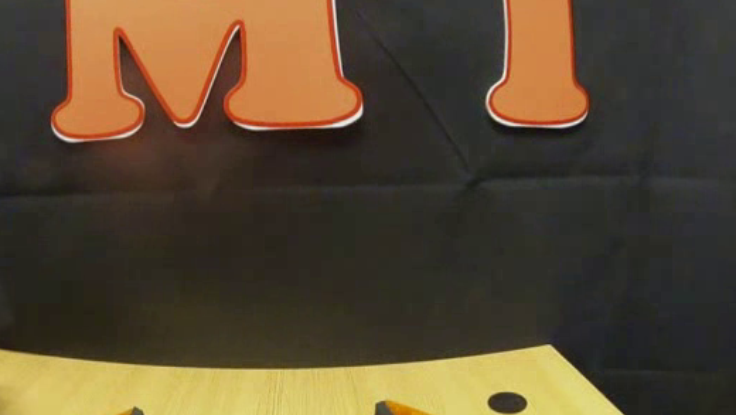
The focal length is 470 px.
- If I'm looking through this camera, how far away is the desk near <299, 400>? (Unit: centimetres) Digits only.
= 52.8
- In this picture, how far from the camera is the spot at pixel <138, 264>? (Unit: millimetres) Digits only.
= 510
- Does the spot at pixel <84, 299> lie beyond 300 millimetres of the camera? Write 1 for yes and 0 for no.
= 1
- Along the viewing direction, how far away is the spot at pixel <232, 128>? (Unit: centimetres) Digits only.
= 47.7
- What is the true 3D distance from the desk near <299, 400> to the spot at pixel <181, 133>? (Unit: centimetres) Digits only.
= 40.1
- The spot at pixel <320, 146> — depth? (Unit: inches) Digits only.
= 19.8
